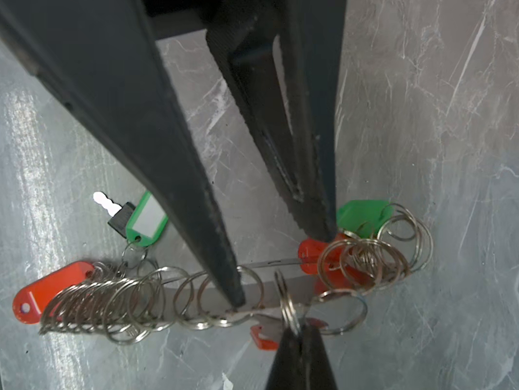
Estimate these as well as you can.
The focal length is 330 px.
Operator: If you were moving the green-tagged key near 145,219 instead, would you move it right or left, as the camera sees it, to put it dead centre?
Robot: right
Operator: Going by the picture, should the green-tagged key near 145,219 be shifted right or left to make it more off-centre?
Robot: left
